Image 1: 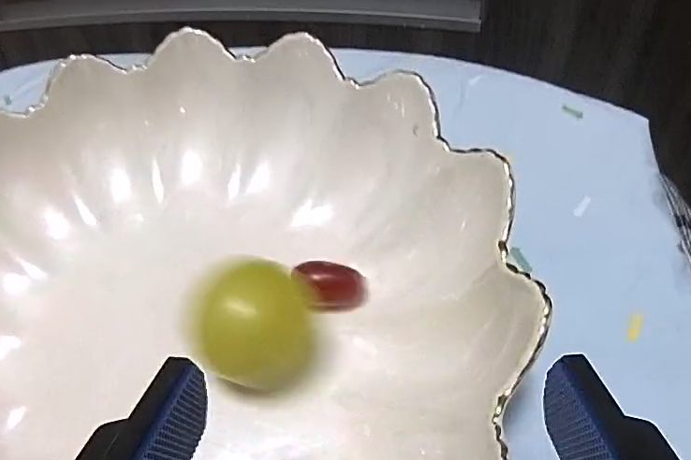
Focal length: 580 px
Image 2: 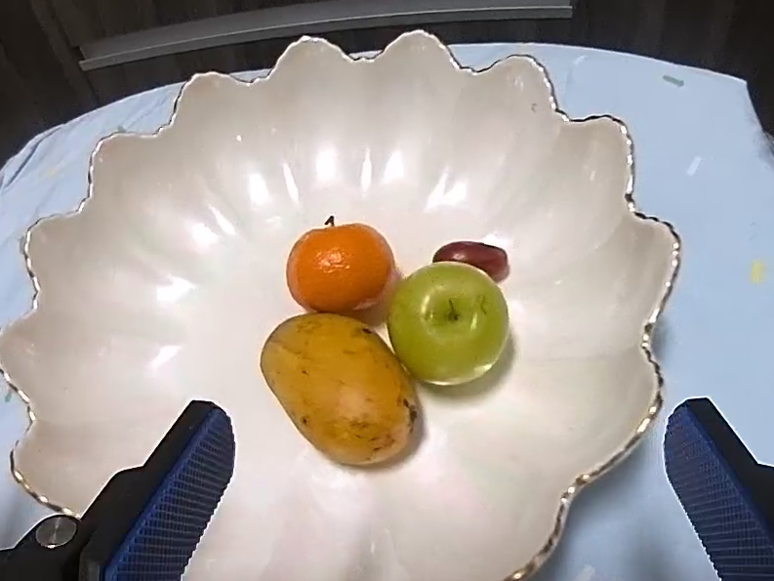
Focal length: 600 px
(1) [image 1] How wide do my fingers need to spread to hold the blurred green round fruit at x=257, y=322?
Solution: ~4.5 cm
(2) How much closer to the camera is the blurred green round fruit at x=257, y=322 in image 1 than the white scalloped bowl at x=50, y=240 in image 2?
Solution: 4.9 cm
